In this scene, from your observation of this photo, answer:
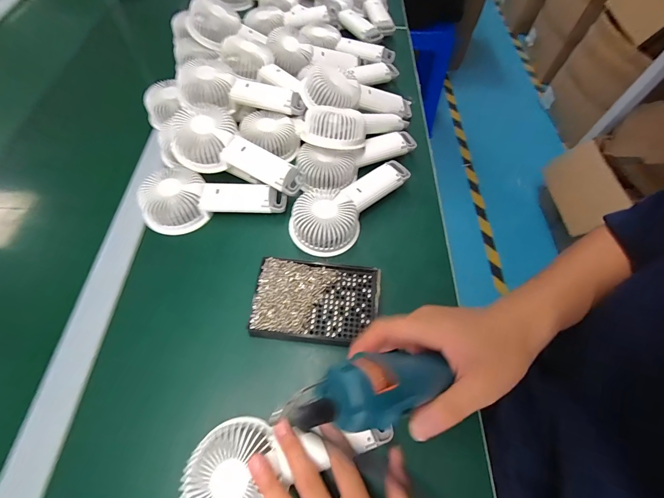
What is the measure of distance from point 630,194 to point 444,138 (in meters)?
0.719

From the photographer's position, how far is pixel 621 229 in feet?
0.982

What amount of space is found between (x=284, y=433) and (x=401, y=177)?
33.2cm

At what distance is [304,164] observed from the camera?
16.72 inches

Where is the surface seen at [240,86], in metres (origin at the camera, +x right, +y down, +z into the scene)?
(-0.129, -0.229, 0.440)

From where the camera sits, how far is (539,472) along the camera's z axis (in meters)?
0.325

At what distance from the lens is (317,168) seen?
16.51 inches

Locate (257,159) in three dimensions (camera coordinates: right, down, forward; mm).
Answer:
(-96, -116, 402)

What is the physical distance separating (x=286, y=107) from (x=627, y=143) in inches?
43.43

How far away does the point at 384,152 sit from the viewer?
0.448 metres

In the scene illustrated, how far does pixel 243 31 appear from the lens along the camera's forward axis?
0.531 meters

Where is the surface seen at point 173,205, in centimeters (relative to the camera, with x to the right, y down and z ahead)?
(-19.5, -5.4, 38.4)

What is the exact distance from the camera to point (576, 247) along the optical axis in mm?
344

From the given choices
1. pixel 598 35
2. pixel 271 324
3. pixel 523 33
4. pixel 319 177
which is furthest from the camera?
pixel 523 33

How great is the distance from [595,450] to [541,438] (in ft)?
0.150

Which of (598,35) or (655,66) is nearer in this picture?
(655,66)

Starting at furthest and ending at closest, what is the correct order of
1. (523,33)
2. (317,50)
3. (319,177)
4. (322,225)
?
(523,33) → (317,50) → (319,177) → (322,225)

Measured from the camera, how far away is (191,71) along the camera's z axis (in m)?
0.427

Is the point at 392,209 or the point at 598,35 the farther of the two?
the point at 598,35

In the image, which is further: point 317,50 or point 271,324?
point 317,50

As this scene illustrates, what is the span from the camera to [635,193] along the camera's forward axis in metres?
1.072

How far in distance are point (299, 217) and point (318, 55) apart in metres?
0.327

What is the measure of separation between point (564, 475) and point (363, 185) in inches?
14.86
